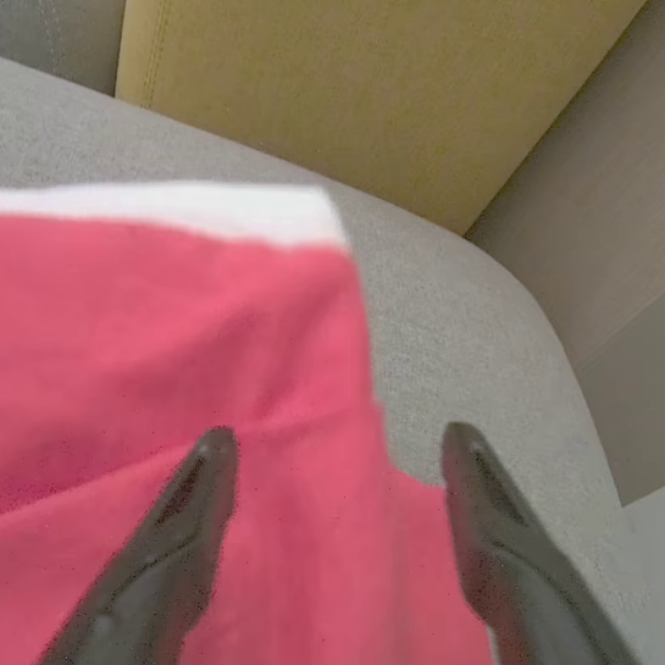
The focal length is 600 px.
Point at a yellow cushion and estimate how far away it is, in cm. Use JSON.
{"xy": [375, 40], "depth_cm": 37.1}
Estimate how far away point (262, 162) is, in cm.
32.8
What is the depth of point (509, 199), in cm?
48.8
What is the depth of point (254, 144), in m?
0.43
